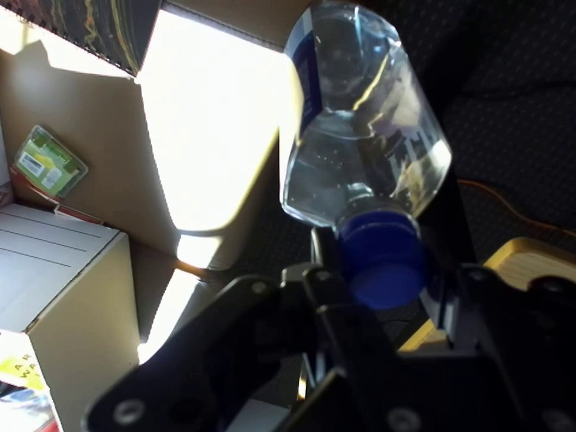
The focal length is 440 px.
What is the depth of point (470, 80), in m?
1.014
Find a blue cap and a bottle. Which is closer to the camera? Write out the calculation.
Blue cap: pixel (380, 243), depth ≈ 14.9 cm
Bottle: pixel (369, 158), depth ≈ 17.6 cm
Comparison: 14.9 < 17.6
Closer: blue cap
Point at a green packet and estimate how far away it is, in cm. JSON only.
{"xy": [48, 165], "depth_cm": 70.5}
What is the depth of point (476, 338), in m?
0.103
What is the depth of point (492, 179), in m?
1.177
